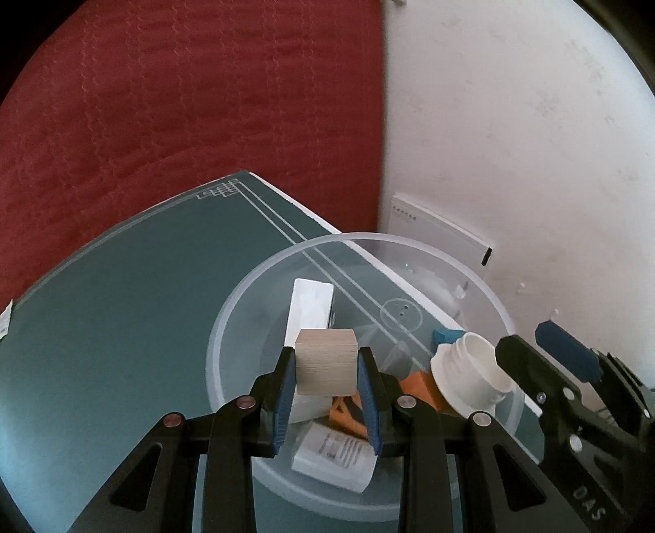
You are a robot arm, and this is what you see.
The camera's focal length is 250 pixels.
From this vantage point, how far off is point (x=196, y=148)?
41.9 cm.
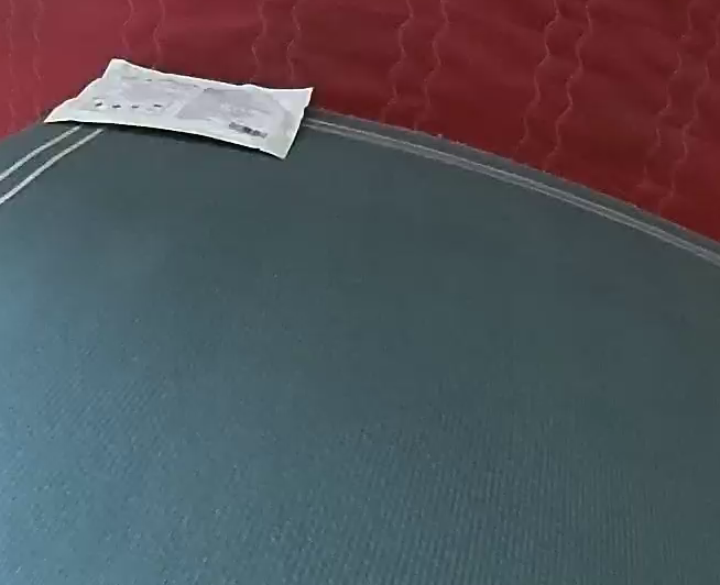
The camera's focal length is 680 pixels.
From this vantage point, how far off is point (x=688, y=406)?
26.7 cm.
